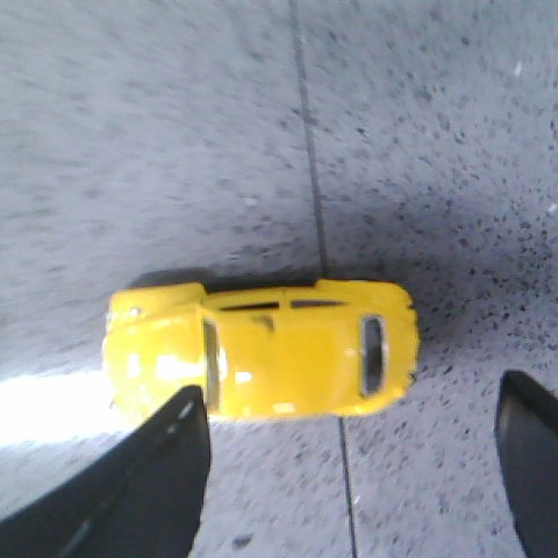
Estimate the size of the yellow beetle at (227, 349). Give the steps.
Physical size ≈ 9.7 cm
Edge pixels: (102, 353), (417, 345)
Size in the image = √((417 − 102)² + (353 − 345)²) = 315 px
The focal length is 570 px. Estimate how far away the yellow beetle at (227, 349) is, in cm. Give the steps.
Distance from the camera = focal length × physical size ÷ size in the image = 570 × 9.7 ÷ 315 = 17.6 cm
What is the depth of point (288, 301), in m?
0.175
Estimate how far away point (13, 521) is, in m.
0.070
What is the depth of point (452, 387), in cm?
21.7
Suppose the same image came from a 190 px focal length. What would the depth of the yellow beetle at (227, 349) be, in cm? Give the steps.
Distance from the camera = focal length × physical size ÷ size in the image = 190 × 9.7 ÷ 315 = 5.9 cm
